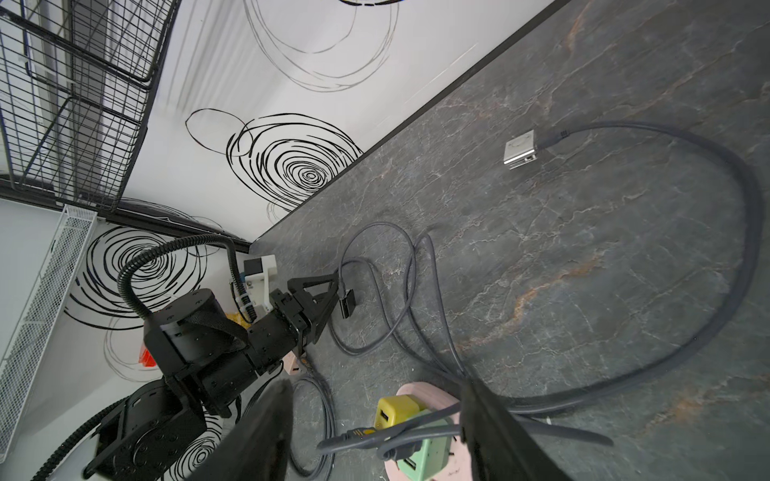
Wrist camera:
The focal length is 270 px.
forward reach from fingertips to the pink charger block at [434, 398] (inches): 4.4
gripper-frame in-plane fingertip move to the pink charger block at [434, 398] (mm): right by 56 and down by 164
